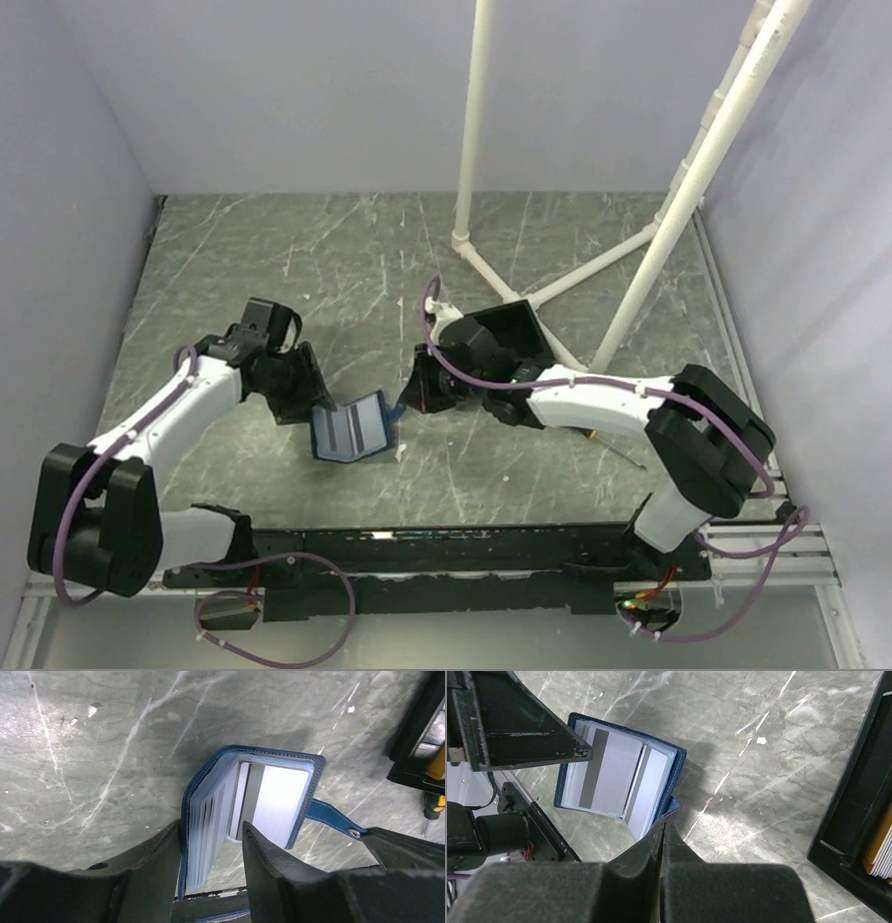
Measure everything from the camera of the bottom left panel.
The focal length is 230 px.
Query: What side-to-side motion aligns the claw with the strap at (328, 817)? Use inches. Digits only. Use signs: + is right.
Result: +4
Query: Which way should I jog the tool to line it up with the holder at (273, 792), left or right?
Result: right
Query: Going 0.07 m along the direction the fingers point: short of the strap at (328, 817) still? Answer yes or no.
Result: No
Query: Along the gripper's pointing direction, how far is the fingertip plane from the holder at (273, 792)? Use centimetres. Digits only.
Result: 4
